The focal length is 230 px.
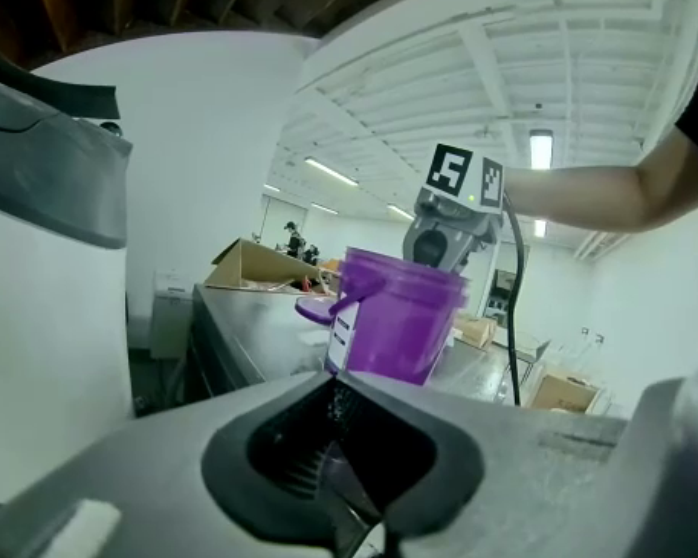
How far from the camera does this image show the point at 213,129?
1.052 m

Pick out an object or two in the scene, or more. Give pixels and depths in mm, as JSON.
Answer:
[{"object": "tub", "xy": [397, 321], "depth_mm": 231}]

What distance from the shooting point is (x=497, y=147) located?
211.9 cm

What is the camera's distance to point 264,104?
1.234 meters

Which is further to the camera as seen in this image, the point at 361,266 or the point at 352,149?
the point at 352,149

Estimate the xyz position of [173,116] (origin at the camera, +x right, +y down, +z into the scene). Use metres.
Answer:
(-0.926, -0.853, 0.846)

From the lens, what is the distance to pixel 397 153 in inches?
121.73

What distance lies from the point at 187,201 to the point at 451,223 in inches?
55.67

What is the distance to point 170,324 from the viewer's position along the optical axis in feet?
2.625

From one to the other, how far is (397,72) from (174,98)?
1704mm

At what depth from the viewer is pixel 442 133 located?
2.270 m

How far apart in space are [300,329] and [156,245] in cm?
122.3

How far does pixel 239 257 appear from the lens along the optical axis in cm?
83.8

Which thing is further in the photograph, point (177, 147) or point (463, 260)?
point (177, 147)

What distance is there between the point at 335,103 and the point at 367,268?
2.707m

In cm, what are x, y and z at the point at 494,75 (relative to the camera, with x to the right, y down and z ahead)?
(100.4, -131.1, 106.9)

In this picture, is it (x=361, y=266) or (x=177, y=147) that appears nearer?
(x=361, y=266)

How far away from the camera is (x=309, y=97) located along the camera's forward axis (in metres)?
1.966
